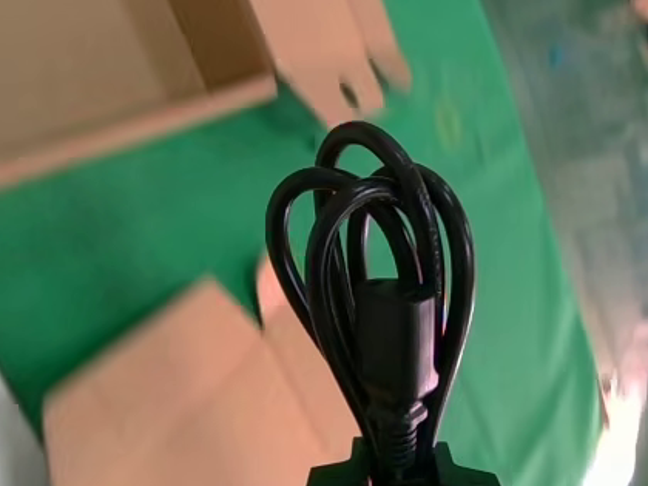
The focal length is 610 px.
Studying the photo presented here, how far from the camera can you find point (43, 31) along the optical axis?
0.308 meters

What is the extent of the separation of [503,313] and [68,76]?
0.451m

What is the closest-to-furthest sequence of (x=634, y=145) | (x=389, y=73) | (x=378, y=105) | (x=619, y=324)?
(x=378, y=105) < (x=389, y=73) < (x=619, y=324) < (x=634, y=145)

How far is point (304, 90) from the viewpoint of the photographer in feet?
1.216

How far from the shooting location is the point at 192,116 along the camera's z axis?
1.005ft

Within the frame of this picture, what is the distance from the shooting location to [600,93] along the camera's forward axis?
11.317 feet

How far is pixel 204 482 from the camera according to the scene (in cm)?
30.2

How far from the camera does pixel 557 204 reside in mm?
2876

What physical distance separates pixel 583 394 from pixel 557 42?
2823mm

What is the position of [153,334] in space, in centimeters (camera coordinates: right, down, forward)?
(-8.1, 4.4, 29.7)

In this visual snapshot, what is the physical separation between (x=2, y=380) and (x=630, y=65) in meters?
4.483

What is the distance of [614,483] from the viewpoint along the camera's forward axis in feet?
9.711

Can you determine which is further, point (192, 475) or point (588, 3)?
point (588, 3)

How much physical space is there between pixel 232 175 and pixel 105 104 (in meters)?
0.086

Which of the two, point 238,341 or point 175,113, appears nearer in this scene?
point 175,113

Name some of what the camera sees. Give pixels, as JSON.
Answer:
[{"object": "coil", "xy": [371, 266]}]

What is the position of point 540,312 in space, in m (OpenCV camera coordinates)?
(0.242, 0.077, 0.660)

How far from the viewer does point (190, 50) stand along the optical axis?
1.219 ft
